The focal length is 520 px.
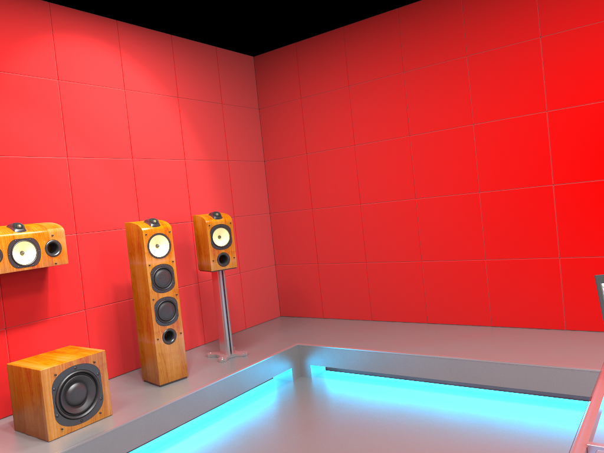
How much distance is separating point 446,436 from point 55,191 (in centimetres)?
273

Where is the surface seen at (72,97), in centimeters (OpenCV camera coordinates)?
(-151, -85, 344)

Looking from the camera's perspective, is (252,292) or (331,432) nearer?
(331,432)

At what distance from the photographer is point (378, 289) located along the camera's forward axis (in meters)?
4.41

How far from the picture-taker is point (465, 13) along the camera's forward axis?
3.80 metres

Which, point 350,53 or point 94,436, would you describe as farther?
point 350,53

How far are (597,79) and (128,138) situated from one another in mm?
3193

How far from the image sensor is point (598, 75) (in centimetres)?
335

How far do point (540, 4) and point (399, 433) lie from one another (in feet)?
9.53

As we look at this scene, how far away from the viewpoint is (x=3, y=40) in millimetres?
3111

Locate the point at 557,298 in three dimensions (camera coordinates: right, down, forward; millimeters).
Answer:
(1757, 494, 3603)

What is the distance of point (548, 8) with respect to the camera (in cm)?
348

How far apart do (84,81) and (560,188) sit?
129 inches

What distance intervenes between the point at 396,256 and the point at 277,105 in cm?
179

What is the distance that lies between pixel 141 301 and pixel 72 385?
729 millimetres

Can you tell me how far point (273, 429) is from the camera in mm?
3051

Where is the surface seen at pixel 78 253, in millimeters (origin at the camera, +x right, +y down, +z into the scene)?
(-1457, 179, 3415)

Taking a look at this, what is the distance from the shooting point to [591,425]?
1227mm

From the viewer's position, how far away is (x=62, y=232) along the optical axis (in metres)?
3.09

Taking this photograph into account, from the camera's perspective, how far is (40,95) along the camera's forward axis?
327 centimetres

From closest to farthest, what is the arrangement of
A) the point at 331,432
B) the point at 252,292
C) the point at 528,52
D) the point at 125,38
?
the point at 331,432 < the point at 528,52 < the point at 125,38 < the point at 252,292

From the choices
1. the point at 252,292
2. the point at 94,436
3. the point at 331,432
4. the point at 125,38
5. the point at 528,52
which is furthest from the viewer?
the point at 252,292

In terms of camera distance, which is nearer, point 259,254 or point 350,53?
point 350,53
